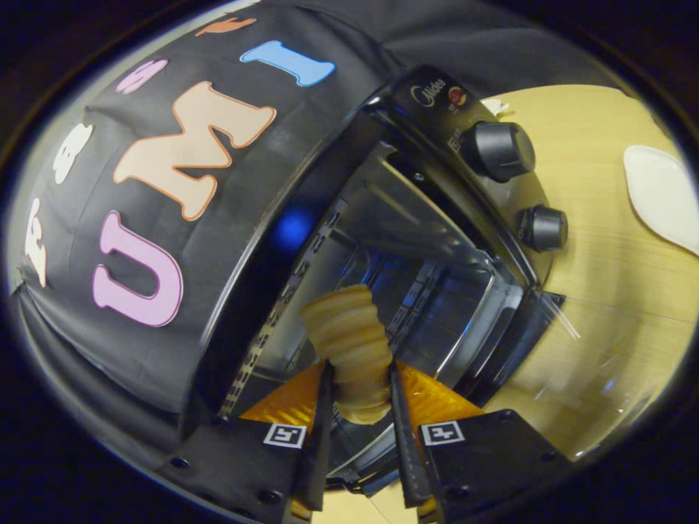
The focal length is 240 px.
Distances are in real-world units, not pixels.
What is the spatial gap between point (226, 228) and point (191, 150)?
253 mm

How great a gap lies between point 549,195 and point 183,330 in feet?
2.729

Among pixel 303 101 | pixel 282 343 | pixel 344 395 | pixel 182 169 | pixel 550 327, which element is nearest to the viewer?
pixel 344 395

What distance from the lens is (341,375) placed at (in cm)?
11.3

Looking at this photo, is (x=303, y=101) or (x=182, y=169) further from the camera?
(x=303, y=101)

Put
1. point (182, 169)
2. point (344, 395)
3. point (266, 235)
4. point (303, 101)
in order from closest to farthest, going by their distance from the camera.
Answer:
point (266, 235)
point (344, 395)
point (182, 169)
point (303, 101)

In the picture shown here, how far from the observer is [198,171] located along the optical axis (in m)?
0.441

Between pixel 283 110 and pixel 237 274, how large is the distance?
0.622m

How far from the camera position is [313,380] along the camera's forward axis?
110 mm

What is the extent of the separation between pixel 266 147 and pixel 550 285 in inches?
24.33

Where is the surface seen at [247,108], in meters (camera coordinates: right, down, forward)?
(-0.265, -0.448, 0.436)

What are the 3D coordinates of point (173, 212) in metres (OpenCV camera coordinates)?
(-0.423, -0.142, 0.446)

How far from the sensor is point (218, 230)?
50.8 cm

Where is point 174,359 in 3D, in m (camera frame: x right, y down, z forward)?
(-0.547, 0.330, 0.524)

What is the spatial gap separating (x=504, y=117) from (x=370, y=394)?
0.561m

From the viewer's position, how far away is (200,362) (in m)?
0.075

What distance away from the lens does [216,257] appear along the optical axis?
0.523 metres

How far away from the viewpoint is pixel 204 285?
52.7 centimetres

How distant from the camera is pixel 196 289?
1.709 ft

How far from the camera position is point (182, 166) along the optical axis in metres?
0.417

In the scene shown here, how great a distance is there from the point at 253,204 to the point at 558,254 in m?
0.580

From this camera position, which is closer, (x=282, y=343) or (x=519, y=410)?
(x=519, y=410)

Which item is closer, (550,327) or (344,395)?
(344,395)
